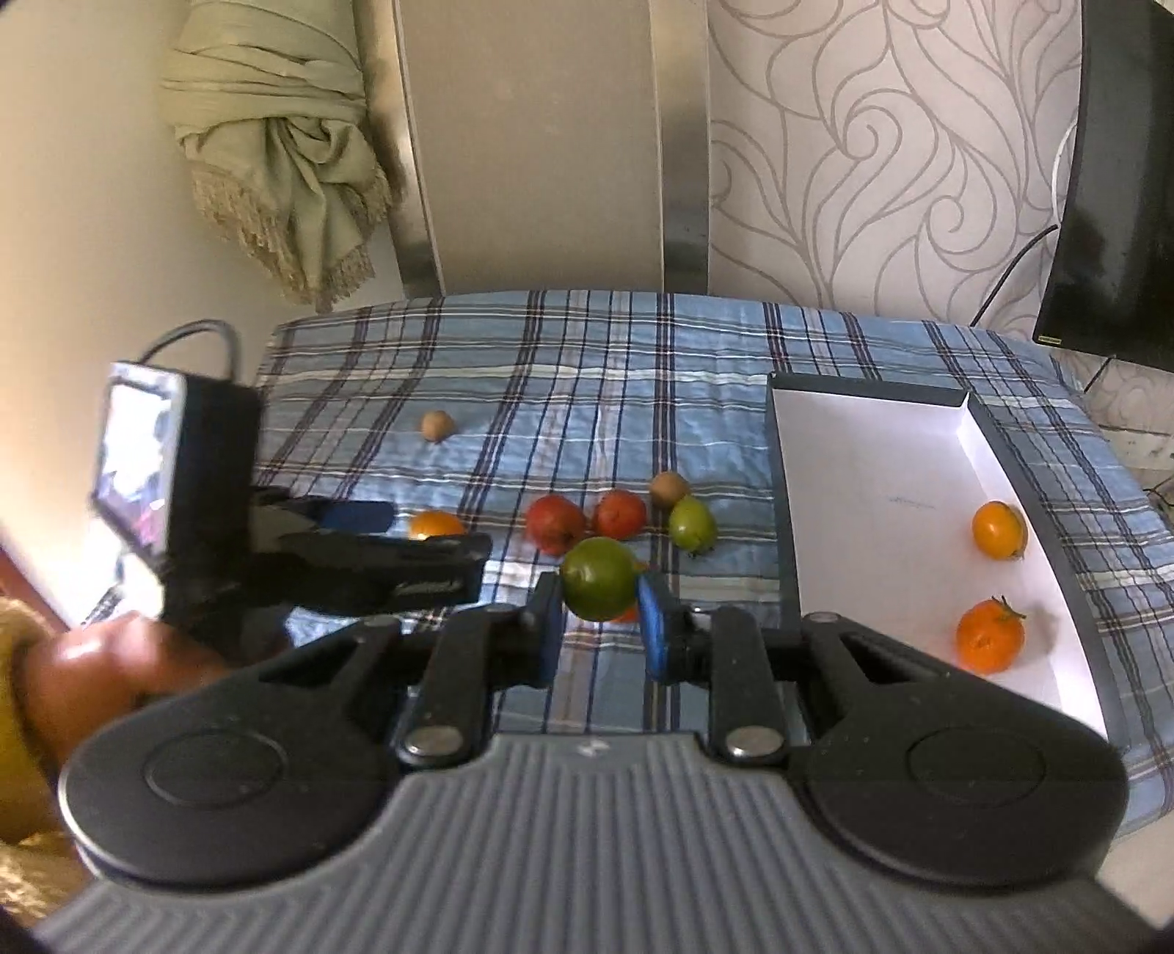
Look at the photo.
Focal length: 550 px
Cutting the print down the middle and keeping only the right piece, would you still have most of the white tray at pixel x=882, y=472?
yes

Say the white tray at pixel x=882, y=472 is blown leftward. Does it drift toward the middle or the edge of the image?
the middle

